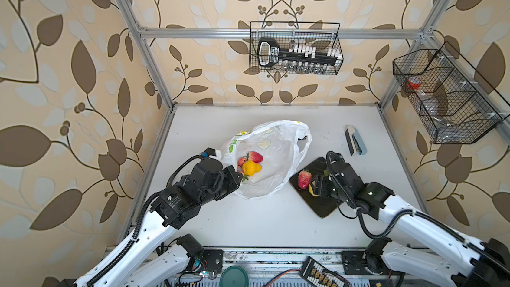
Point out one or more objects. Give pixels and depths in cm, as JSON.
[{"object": "grey blue stapler", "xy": [353, 139], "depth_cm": 104.4}]
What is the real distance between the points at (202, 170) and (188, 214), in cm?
9.9
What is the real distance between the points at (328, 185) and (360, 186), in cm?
12.3
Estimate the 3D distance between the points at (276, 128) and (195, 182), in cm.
40.3
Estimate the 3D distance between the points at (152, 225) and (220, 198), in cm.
21.5
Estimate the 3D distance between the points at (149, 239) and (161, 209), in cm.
6.1
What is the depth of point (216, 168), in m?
0.523
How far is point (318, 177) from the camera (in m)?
0.736
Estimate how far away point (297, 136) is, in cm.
75.3
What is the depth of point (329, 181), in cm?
72.5
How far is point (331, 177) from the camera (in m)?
0.630
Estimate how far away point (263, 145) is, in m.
1.028
